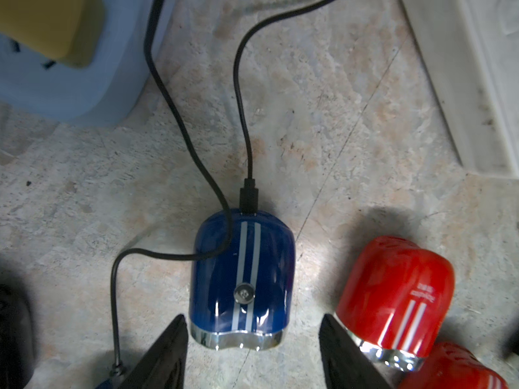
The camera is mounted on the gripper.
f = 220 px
Which vertical adjustment, up or down in the camera picture, aims the jaws straight at the black plug at (249, 191)?
up
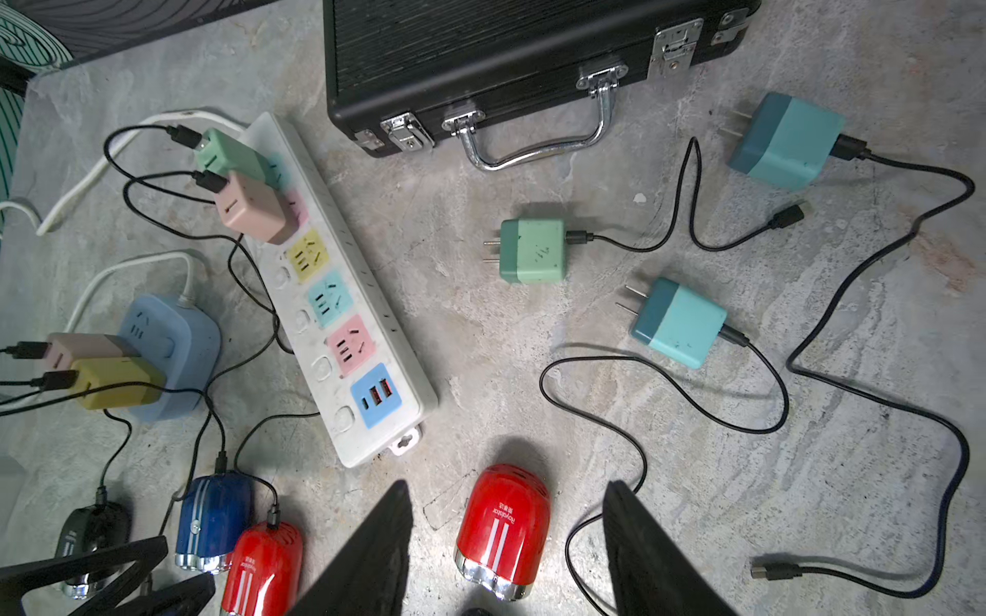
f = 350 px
Which vertical adjustment, up or down in the camera picture, aims the jaws straight at the red shaver at (508, 509)?
down
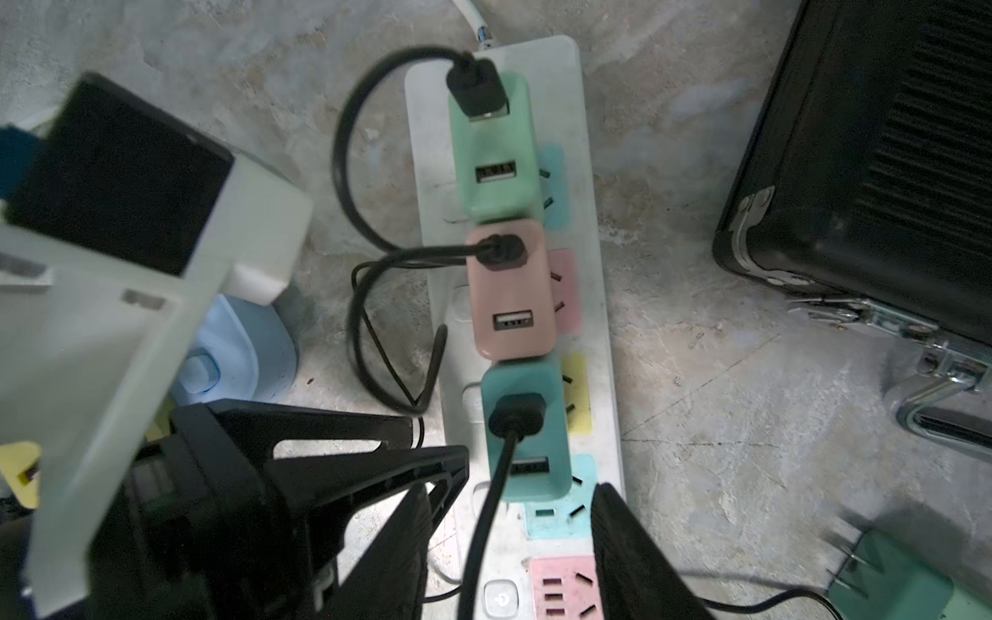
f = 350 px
Which vertical adjustment, up or down in the camera picture, aims the jaws straight at the white power strip at (545, 61)?
up
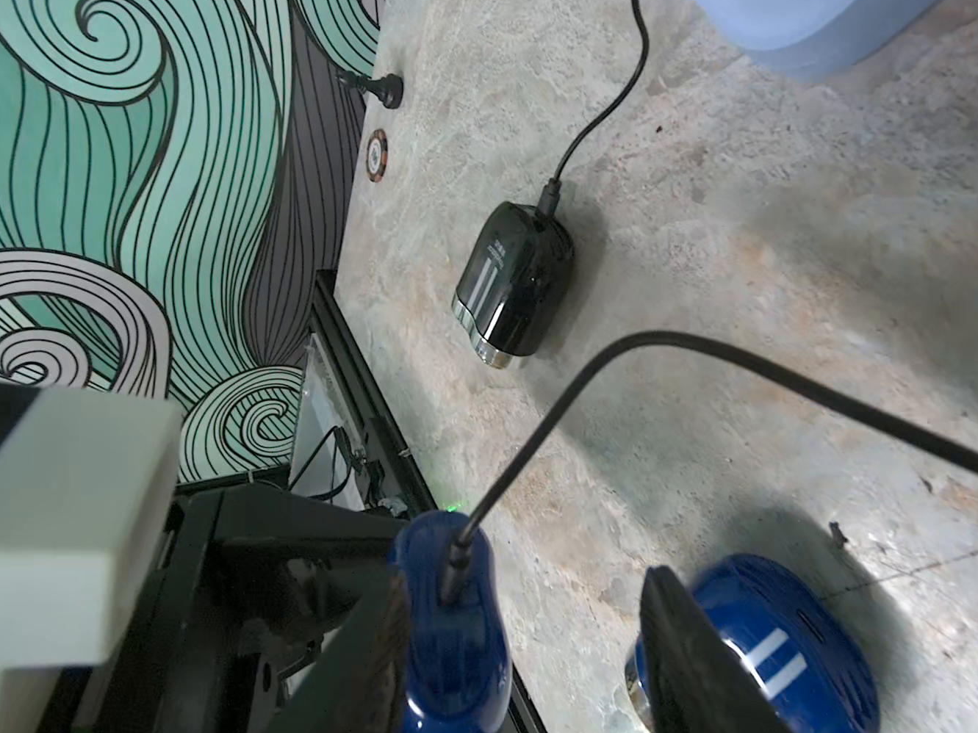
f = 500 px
Which vertical adjustment, up or down in the camera picture, aims the jaws straight at the power strip at (805, 22)?
up
